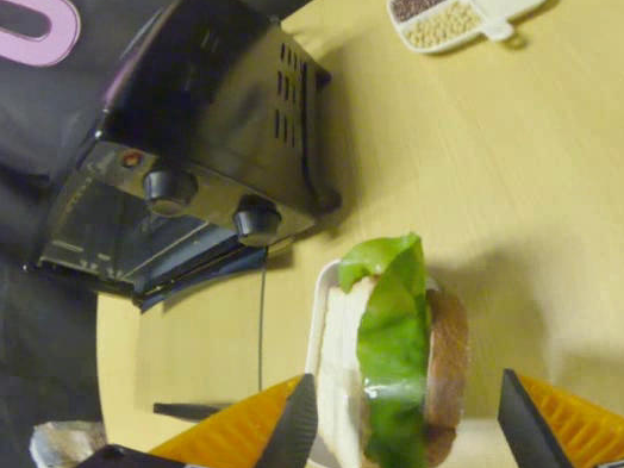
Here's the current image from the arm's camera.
is the toaster oven located at <192, 143> closer than 17 inches to the camera
Reply YES or NO.
YES
Which object lies further away from the lens, the point at <591, 390> or the point at <276, 98>?
the point at <276, 98>
farther from camera: the point at <554, 399> or the point at <622, 116>?
the point at <622, 116>
Find how much deeper the point at <463, 137> is than the point at <520, 237> in this image.
2.3 inches
Distance of the point at <606, 129> from the lens?
7.6 inches
